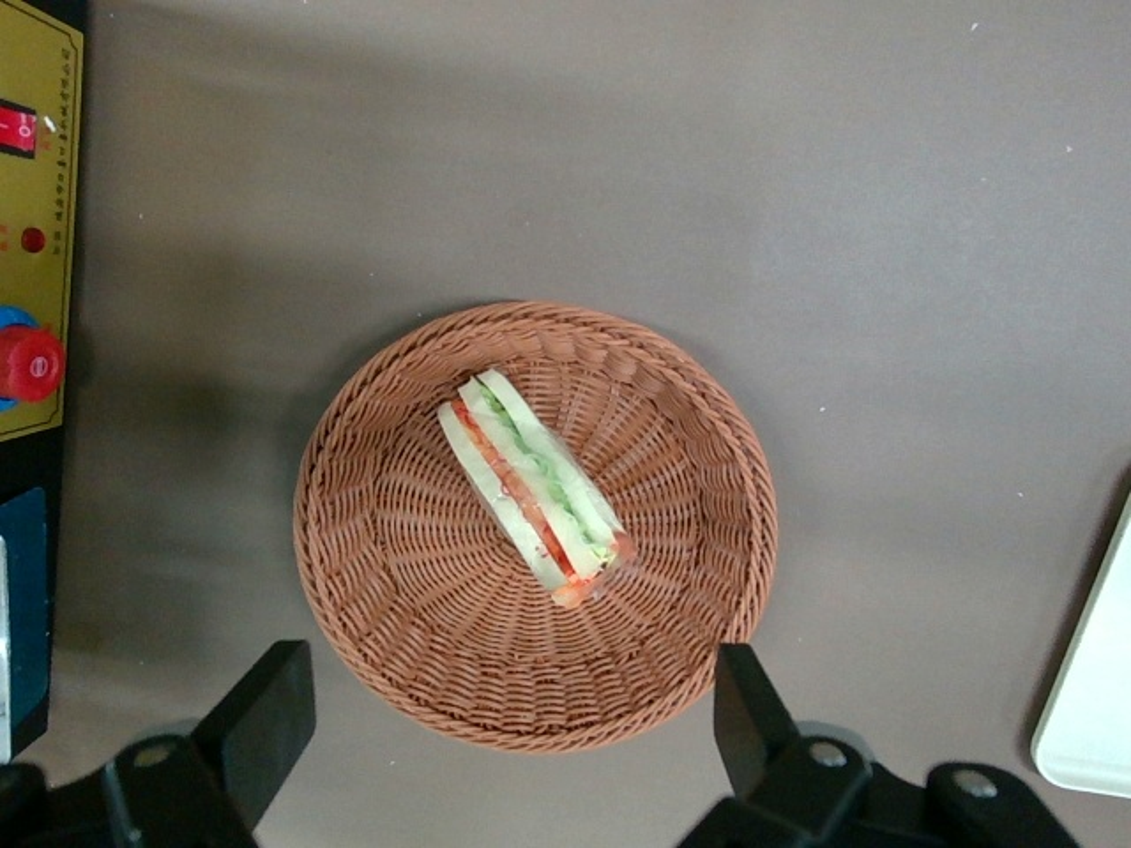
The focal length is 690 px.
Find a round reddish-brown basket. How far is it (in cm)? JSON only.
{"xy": [389, 583], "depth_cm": 46.8}
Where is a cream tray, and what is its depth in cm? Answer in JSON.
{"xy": [1087, 707], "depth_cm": 49.2}
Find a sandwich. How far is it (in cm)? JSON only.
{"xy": [531, 481], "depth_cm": 36.4}
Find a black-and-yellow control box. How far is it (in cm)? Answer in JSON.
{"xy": [32, 212], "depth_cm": 37.1}
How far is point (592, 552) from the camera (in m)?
0.334
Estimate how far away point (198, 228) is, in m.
0.421
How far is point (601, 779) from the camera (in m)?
0.518
